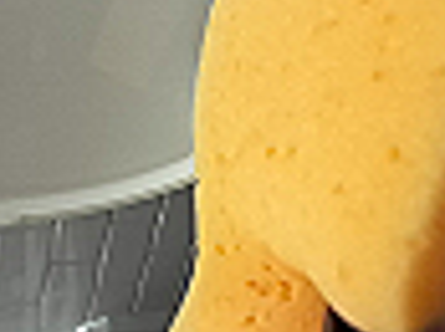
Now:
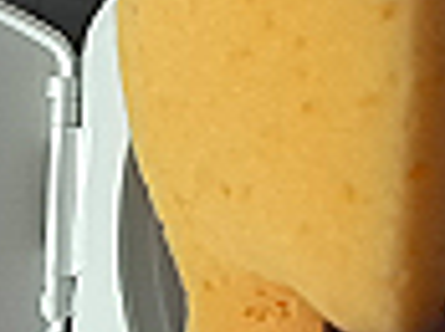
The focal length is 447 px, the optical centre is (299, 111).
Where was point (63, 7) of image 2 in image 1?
out of view
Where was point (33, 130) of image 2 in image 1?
out of view
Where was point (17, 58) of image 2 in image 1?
out of view
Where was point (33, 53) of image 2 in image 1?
out of view
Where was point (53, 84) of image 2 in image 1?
out of view
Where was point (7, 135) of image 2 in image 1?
out of view
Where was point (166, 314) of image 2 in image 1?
hidden
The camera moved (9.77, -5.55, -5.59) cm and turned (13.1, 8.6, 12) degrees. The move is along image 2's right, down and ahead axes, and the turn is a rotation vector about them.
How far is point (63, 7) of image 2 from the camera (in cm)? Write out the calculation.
Same point in image 1: out of view, so can't triangulate
Estimated depth ≈ 60.1 cm
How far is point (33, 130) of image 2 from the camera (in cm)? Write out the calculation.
Same point in image 1: out of view, so can't triangulate
Estimated depth ≈ 37.4 cm
